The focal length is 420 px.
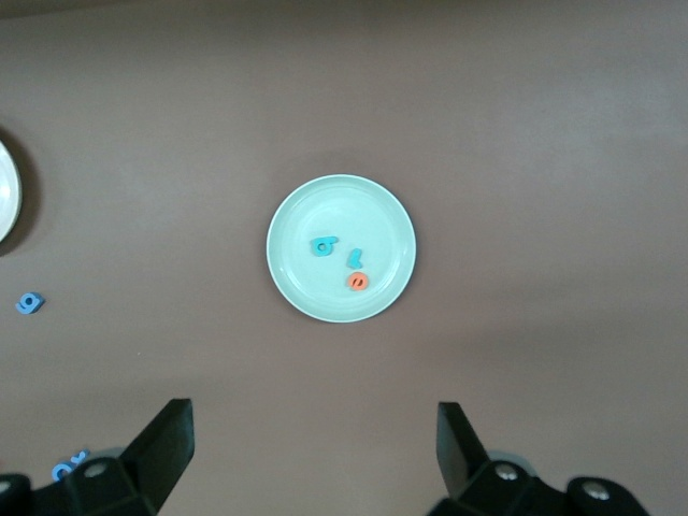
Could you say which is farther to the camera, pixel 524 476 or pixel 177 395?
pixel 177 395

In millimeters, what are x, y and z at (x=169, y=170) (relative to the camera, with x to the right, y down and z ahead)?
(-245, -124, 573)

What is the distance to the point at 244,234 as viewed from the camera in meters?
0.580

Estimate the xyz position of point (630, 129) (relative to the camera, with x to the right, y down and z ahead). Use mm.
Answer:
(384, -176, 558)

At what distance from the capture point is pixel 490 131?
0.561 metres

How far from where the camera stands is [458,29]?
21.63 inches

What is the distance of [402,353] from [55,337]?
1.651 ft

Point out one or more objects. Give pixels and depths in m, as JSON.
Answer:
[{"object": "green plate", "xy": [341, 247], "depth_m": 0.577}]

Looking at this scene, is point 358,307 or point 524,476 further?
point 358,307

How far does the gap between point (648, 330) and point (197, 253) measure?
25.43 inches

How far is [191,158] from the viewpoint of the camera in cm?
57.1

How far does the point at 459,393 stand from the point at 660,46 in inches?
21.30

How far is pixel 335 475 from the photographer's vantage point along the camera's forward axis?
61.2 cm

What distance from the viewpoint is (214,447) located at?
0.611 m

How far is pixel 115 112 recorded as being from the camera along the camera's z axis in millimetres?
566

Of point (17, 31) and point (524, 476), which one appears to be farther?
point (17, 31)

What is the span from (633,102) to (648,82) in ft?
0.105

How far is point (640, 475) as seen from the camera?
600 millimetres
